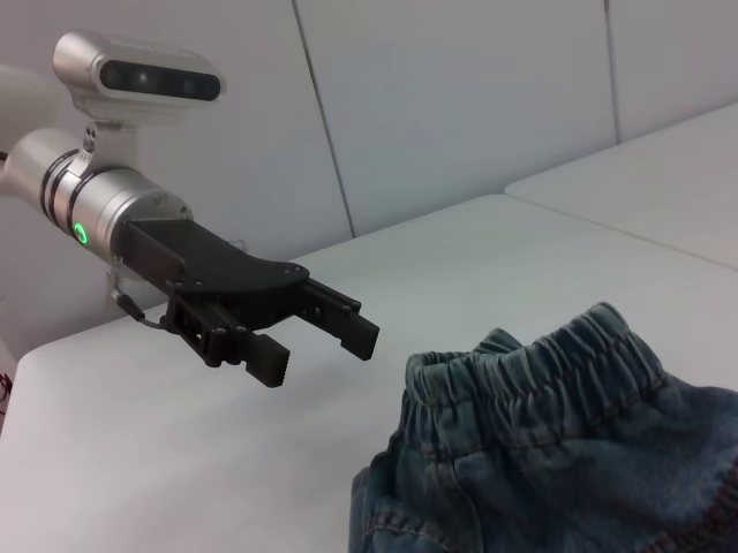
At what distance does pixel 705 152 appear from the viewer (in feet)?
2.727

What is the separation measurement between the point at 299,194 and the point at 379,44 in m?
0.196

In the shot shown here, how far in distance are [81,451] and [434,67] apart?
0.567 meters

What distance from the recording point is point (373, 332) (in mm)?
390

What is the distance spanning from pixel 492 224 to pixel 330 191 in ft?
0.661

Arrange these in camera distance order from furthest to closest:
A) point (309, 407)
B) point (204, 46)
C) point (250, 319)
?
point (204, 46), point (309, 407), point (250, 319)

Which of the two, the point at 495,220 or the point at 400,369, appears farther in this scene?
the point at 495,220

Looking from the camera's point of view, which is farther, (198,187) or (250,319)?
(198,187)

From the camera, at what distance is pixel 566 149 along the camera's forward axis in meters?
0.932

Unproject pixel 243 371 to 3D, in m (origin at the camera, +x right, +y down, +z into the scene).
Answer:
(-0.113, 0.079, 0.592)

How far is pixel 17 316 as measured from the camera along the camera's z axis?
0.770 metres

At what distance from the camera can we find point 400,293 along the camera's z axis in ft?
2.182

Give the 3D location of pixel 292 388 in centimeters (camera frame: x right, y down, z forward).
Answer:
(-6.6, 8.7, 54.5)

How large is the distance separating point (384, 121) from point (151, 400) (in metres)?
0.432

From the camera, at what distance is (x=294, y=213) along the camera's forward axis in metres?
0.838

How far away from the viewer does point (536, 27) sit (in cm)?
85.9

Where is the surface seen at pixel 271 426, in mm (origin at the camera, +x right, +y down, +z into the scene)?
(-75, 107, 501)

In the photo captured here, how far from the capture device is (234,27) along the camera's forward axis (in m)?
0.747

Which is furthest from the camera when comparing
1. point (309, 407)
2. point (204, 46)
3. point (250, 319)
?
point (204, 46)

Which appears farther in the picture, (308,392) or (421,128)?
(421,128)

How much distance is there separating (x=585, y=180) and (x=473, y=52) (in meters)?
0.205

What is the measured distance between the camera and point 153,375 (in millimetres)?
630

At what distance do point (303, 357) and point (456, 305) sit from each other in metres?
0.139
